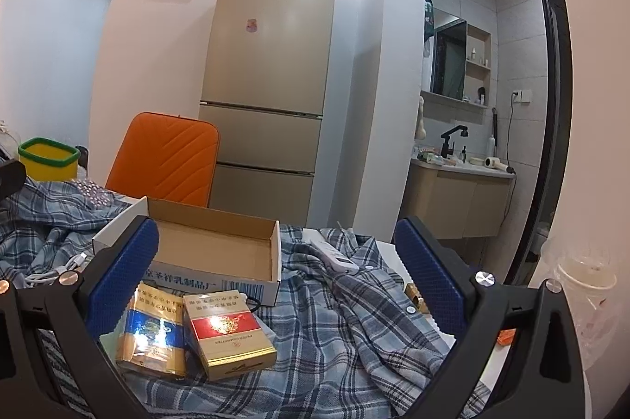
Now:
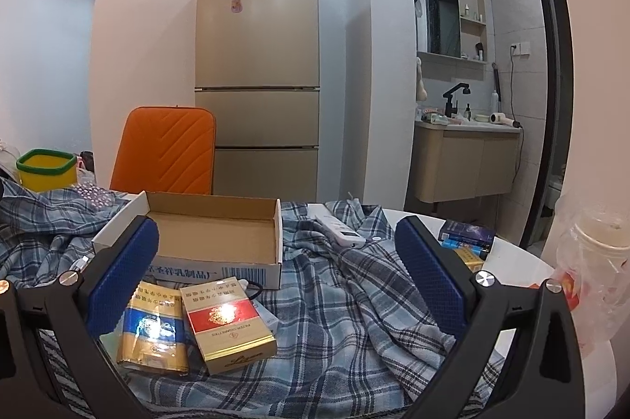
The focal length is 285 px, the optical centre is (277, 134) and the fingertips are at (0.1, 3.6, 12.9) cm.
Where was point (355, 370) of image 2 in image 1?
[345, 386]
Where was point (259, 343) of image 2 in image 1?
[261, 353]
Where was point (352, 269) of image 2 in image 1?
[345, 293]
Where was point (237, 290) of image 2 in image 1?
[239, 303]
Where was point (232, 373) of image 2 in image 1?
[228, 381]
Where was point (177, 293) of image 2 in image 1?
[179, 300]
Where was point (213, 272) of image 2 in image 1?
[212, 283]
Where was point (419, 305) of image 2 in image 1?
[408, 331]
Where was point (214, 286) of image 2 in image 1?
[217, 297]
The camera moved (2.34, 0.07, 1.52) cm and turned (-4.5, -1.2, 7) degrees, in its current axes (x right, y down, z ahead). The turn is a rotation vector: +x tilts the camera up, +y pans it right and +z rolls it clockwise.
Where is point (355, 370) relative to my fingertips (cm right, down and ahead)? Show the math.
In image 1: (345, 386)
Lens distortion: too large to triangulate
Depth ≈ 16.7 cm
Right of the camera ≈ 6.4 cm
Down from the camera ≈ 19.4 cm
From the fingertips = (right, down, depth) - fingertips = (6.4, 19.4, 16.7) - (0.1, 3.6, 12.9) = (6.3, 15.8, 3.8) cm
If I closed now, would that point be between the fingertips? no
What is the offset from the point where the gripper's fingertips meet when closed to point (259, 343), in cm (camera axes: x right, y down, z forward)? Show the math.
In image 1: (261, 353)
Lens distortion: too large to triangulate
Depth ≈ 16.4 cm
Right of the camera ≈ -1.3 cm
Down from the camera ≈ 15.0 cm
From the fingertips = (right, down, depth) - fingertips = (-1.3, 15.0, 16.4) - (0.1, 3.6, 12.9) = (-1.4, 11.4, 3.5) cm
If I closed now, would that point be between the fingertips? no
